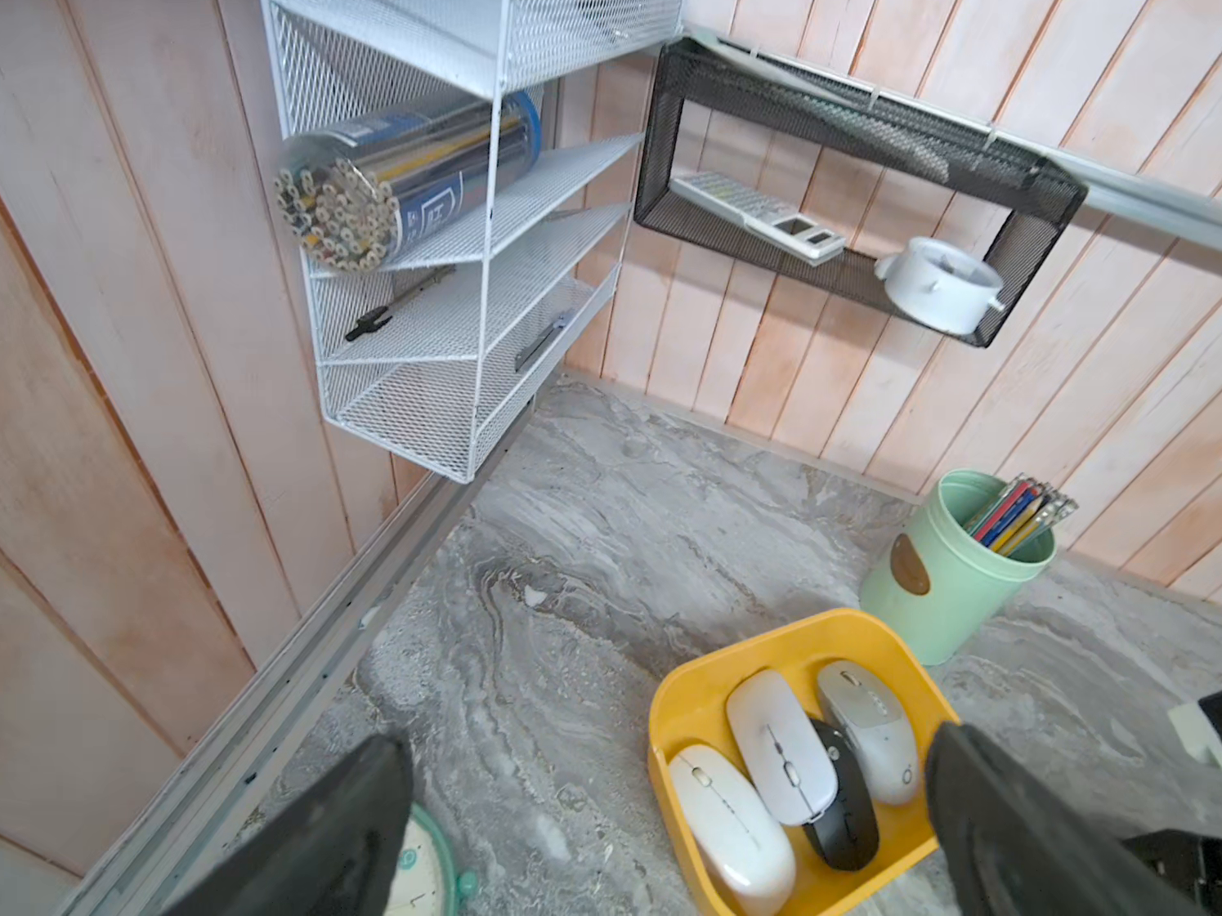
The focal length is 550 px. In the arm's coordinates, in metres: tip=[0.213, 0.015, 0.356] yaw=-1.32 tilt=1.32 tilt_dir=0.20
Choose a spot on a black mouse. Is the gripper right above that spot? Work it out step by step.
Black mouse: pixel (844, 832)
Spot straight below the gripper: below the image
Error right in the image: about 0.194 m
Error up in the image: about 0.079 m
Image right, in the arm's axes = (cos(yaw), sin(yaw)) = (cos(-1.32), sin(-1.32)) = (0.248, -0.969)
Image up, in the arm's axes = (-sin(yaw), cos(yaw)) = (0.969, 0.248)
Move = error right * image right + error up * image up = 0.194 * (0.248, -0.969) + 0.079 * (0.969, 0.248) = (0.125, -0.168) m
Goal = tip + move = (0.213, 0.015) + (0.125, -0.168) = (0.338, -0.153) m
Distance to move = sqrt(0.125^2 + (-0.168)^2) = 0.209 m
Lined up (within 0.02 m)? 0.209 >= 0.02, so no
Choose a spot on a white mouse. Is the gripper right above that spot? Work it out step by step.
White mouse: pixel (779, 747)
Spot straight below the gripper: below the image
Error right in the image: about 0.144 m
Error up in the image: about 0.122 m
Image right, in the arm's axes = (cos(yaw), sin(yaw)) = (cos(-1.32), sin(-1.32)) = (0.248, -0.969)
Image up, in the arm's axes = (-sin(yaw), cos(yaw)) = (0.969, 0.248)
Move = error right * image right + error up * image up = 0.144 * (0.248, -0.969) + 0.122 * (0.969, 0.248) = (0.154, -0.109) m
Goal = tip + move = (0.213, 0.015) + (0.154, -0.109) = (0.367, -0.094) m
Distance to move = sqrt(0.154^2 + (-0.109)^2) = 0.189 m
Lined up (within 0.02 m)? 0.189 >= 0.02, so no
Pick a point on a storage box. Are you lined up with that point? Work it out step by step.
Storage box: pixel (839, 635)
Spot straight below the gripper: below the image
Error right in the image: about 0.215 m
Error up in the image: about 0.214 m
Image right, in the arm's axes = (cos(yaw), sin(yaw)) = (cos(-1.32), sin(-1.32)) = (0.248, -0.969)
Image up, in the arm's axes = (-sin(yaw), cos(yaw)) = (0.969, 0.248)
Move = error right * image right + error up * image up = 0.215 * (0.248, -0.969) + 0.214 * (0.969, 0.248) = (0.261, -0.155) m
Goal = tip + move = (0.213, 0.015) + (0.261, -0.155) = (0.474, -0.140) m
Distance to move = sqrt(0.261^2 + (-0.155)^2) = 0.304 m
Lined up (within 0.02 m)? 0.304 >= 0.02, so no
